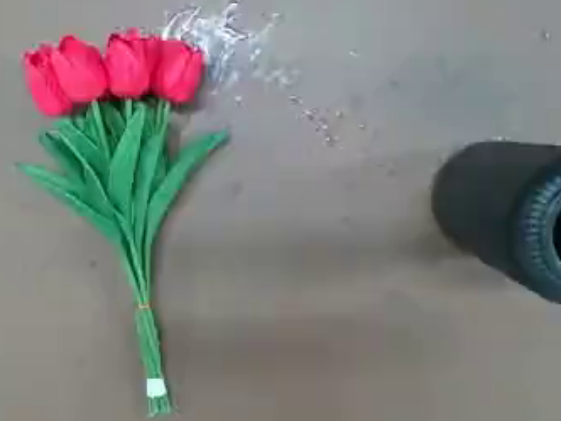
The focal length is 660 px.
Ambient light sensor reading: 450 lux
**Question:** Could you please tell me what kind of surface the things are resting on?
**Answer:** They are resting on a plain, flat, greyish-brown surface.

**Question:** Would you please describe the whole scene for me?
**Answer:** A bunch of red tulips, which look artificial, lies on the left of a plain greyish-brown surface, with its green stems held together near the bottom. Shiny, silvery bits are scattered near the flowers at the top. On the right, a dark, rounded object with a ridged ring is partly cut off by the edge of the picture.

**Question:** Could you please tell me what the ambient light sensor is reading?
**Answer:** The ambient light sensor is reading 450 lux.

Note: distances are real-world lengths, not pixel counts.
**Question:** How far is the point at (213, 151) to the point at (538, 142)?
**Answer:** 27.4 centimeters

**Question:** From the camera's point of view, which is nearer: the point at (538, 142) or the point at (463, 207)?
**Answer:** the point at (463, 207)

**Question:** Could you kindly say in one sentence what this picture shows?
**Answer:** The picture shows a bunch of red tulips lying on a plain surface, with shiny bits scattered near them and a dark, rounded object at the right edge.

